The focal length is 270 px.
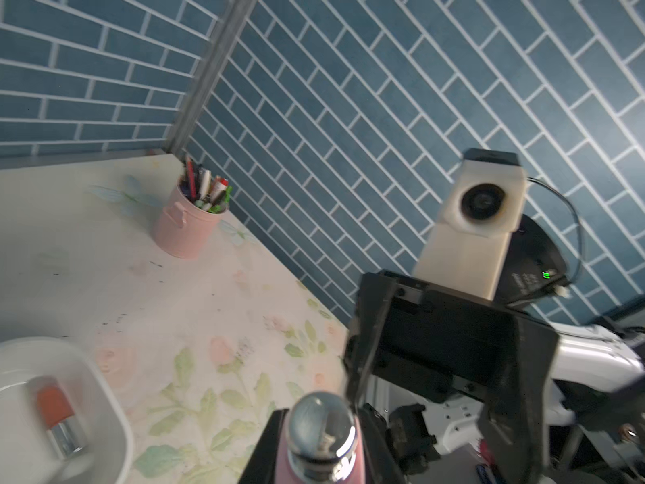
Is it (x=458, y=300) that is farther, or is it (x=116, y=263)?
(x=116, y=263)

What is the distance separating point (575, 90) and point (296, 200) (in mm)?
573

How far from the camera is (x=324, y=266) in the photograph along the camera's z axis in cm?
73.4

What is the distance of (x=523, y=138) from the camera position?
544 mm

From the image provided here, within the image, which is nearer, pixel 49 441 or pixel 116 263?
pixel 49 441

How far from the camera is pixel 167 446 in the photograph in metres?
0.311

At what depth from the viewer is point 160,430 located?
31.5 centimetres

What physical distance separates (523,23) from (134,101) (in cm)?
72.8

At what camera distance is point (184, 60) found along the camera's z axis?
1.939ft

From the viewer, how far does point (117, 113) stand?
53.2 cm

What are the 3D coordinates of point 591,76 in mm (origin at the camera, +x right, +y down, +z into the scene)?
(463, -265, 494)

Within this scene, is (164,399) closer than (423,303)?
No

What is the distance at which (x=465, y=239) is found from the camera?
15.3 centimetres

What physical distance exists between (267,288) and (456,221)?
0.518 metres

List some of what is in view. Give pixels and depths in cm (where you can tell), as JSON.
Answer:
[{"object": "pink pen cup", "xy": [186, 226], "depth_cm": 46.1}, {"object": "lipstick", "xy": [319, 432]}]

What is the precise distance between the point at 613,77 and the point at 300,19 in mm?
571

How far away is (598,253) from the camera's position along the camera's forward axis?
570 mm

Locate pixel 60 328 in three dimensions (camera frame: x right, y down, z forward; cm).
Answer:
(-31.5, 9.6, 31.4)
